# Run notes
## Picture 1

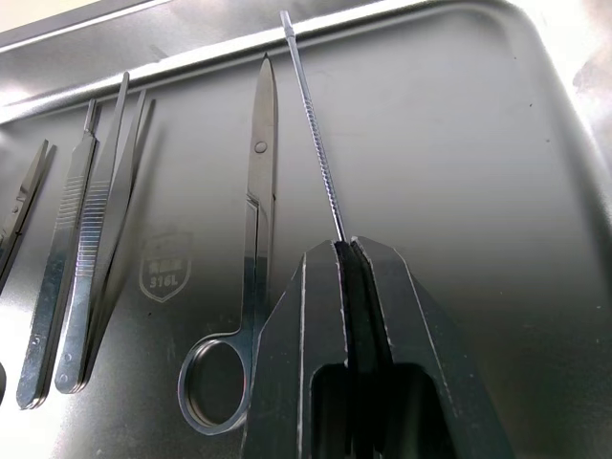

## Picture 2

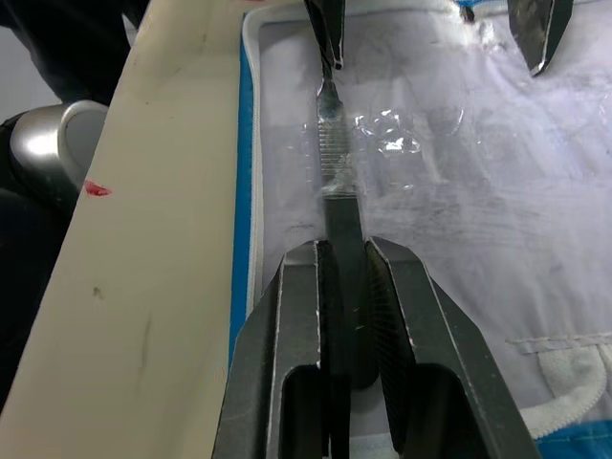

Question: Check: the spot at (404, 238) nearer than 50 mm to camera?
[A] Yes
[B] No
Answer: [B]

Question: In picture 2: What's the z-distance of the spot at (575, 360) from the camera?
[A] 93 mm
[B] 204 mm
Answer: [A]

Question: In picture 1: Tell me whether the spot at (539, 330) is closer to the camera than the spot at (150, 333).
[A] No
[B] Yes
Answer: [B]

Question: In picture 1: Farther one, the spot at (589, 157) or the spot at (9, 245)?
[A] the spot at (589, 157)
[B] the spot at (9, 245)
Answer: [B]

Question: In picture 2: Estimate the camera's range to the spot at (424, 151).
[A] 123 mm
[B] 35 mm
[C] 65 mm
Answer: [A]

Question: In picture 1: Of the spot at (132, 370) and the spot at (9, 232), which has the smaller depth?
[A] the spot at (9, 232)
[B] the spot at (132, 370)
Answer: [B]

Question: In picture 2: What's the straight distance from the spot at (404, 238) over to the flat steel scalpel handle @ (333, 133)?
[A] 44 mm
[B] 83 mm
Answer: [A]

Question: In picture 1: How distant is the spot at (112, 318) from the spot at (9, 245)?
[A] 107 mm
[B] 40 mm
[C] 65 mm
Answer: [C]

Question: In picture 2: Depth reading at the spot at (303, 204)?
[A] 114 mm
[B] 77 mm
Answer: [A]

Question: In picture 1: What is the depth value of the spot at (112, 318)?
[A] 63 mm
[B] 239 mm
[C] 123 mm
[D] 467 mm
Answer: [C]

